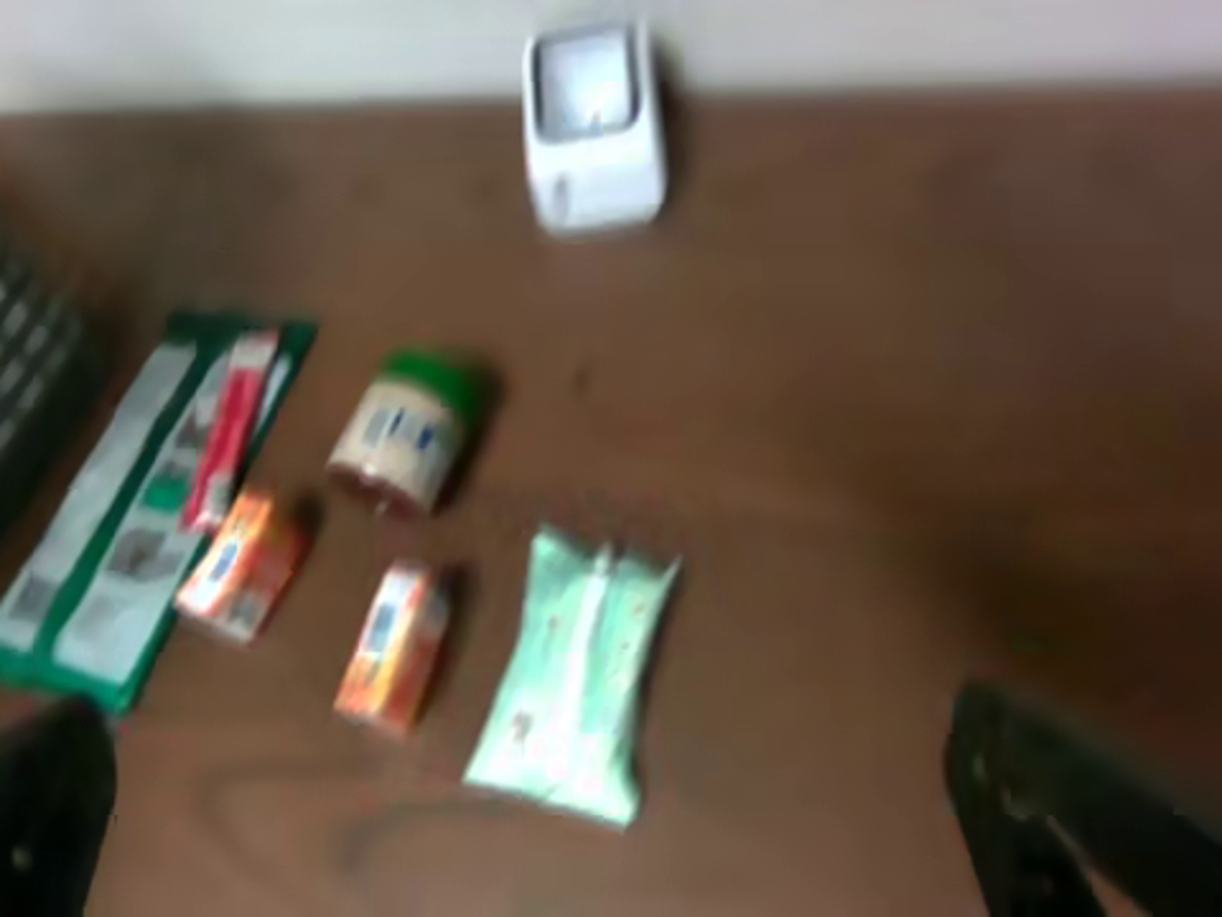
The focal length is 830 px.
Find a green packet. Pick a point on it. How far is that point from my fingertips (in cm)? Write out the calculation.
Where the fingertips would meet: at (512, 758), depth ~ 9.5 cm
Green packet: at (553, 755), depth ~ 40.5 cm
Ahead = object depth - fingertip depth = 40.5 - 9.5 = 31.0 cm
Right of the fingertips ~ 2.0 cm
Down from the fingertips ~ 11.2 cm
Straight-line distance = sqrt(ahead**2 + right**2 + down**2) = sqrt(31.0**2 + 2.0**2 + 11.2**2) = 33.0 cm
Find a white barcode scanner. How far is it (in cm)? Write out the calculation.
Pixel: (599, 174)
Edge pixels: (526, 135), (660, 122)
Size in pixels = sqrt((660 - 526)**2 + (135 - 122)**2) = 135 px
Real size ~ 8.9 cm
Distance from the camera = focal length * real size / size in pixels = 830 * 8.9 / 135 = 54.7 cm
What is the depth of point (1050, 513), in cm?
41.4
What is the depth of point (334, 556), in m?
0.517
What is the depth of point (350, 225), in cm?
66.5
